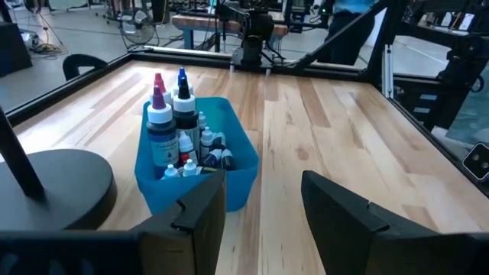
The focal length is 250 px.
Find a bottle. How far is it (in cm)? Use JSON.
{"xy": [160, 125], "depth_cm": 27.4}
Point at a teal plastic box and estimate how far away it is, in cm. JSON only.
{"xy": [162, 192], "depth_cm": 23.6}
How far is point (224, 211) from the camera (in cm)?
9.7
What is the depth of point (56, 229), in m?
0.228
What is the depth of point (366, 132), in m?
0.479
